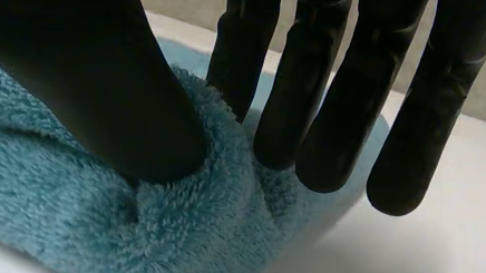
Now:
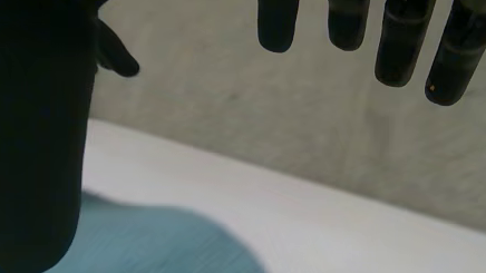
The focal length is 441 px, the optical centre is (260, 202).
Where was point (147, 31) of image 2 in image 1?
out of view
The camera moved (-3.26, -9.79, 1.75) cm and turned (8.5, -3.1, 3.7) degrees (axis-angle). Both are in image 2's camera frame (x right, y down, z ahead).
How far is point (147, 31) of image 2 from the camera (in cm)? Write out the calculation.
Match in image 1: out of view, so can't triangulate
Depth by eye ~ 76.8 cm
